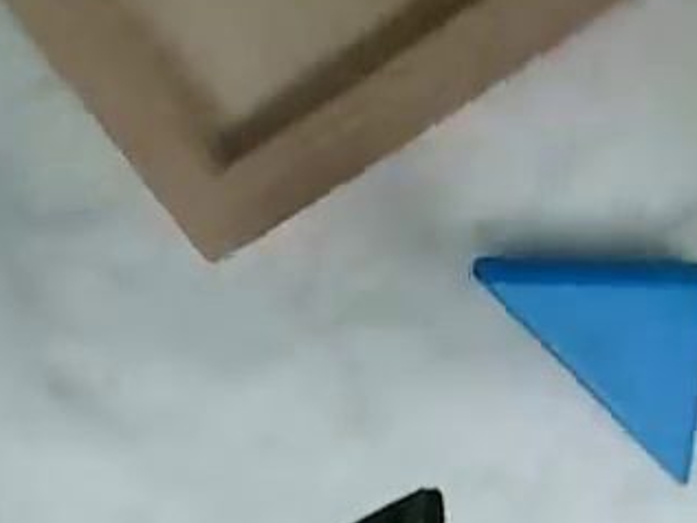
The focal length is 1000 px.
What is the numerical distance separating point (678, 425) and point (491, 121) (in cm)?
5.8

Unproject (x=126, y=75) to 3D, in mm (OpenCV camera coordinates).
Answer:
(-30, -25, 145)

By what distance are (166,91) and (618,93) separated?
6.6 cm

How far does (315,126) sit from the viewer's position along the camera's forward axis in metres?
0.146

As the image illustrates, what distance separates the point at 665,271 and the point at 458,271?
3.3 centimetres

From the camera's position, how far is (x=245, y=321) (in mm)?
166

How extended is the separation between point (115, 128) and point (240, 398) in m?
0.050

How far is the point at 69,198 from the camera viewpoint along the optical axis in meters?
0.158

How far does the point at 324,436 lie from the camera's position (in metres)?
0.172

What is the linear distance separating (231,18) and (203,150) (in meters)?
0.019

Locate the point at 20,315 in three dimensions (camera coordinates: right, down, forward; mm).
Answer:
(-52, 9, 166)

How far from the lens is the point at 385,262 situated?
161 millimetres

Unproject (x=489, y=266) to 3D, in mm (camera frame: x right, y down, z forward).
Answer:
(22, 1, 153)

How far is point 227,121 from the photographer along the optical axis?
0.147 metres

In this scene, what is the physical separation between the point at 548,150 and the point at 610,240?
0.018m

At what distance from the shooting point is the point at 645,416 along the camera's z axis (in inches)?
6.16

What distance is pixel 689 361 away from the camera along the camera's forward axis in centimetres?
15.3

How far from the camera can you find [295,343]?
0.167 m
